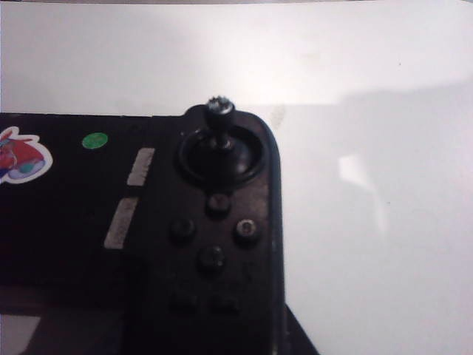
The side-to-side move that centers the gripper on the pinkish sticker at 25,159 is 77 mm to the left.
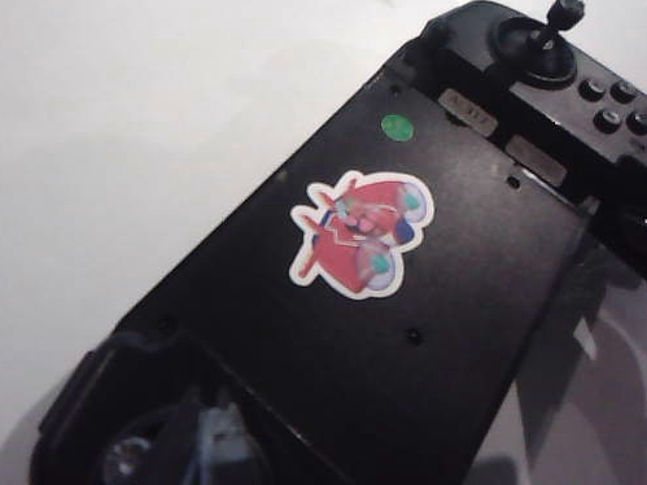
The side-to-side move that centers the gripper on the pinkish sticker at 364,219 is 38 mm to the right.
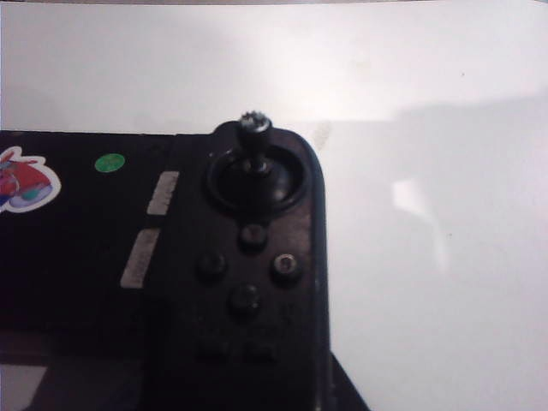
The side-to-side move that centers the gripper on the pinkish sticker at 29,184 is 77 mm to the left.
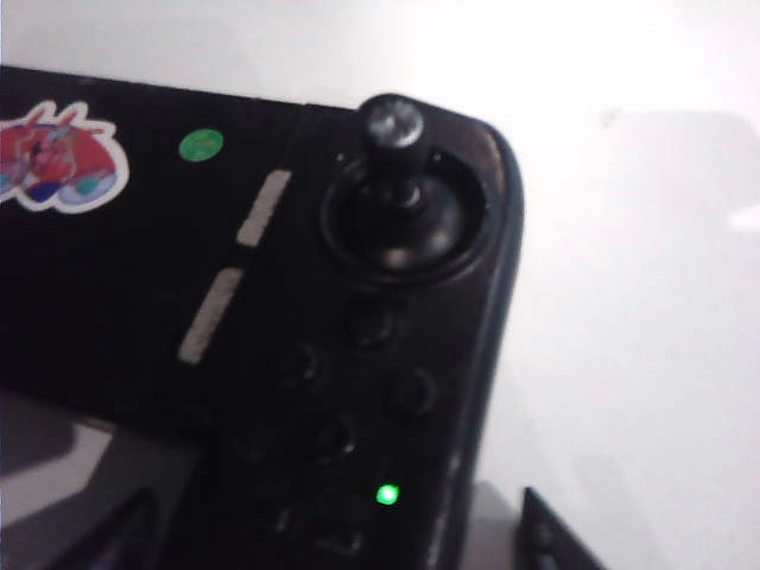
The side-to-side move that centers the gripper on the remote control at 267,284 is 13 mm to the left.
